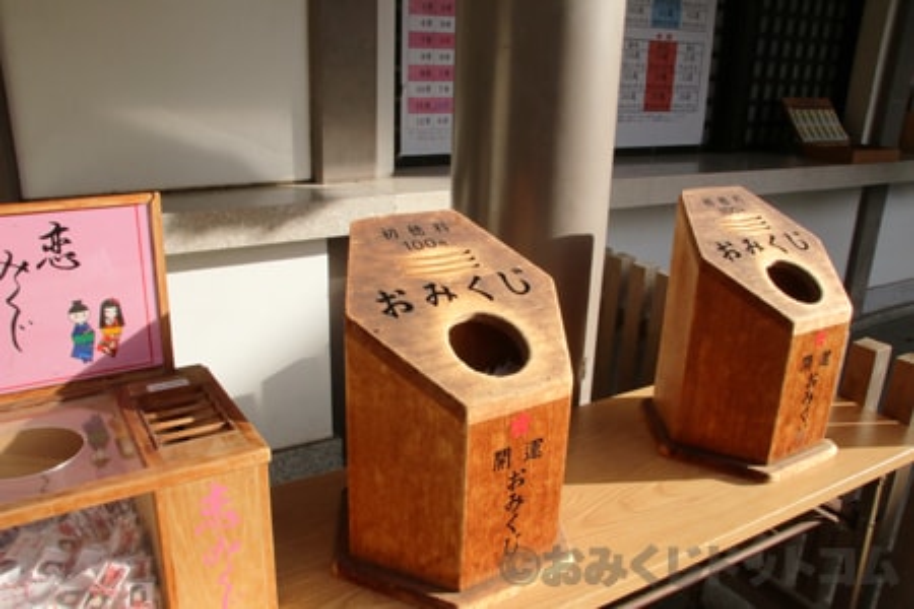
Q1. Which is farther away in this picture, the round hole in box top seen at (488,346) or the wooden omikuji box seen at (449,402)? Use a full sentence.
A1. Of the round hole in box top seen at (488,346) and the wooden omikuji box seen at (449,402), the more remote from the camera is the round hole in box top.

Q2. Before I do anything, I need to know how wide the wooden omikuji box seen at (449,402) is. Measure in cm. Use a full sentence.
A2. The real width of the wooden omikuji box seen at (449,402) is roughly 22.4 cm.

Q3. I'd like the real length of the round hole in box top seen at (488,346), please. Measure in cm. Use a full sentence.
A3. Measured end to end, the round hole in box top seen at (488,346) is approximately 9.4 cm.

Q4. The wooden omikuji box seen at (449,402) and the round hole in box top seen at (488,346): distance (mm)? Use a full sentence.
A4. distance from the wooden omikuji box seen at (449,402) to the round hole in box top seen at (488,346) is roughly 215 mm

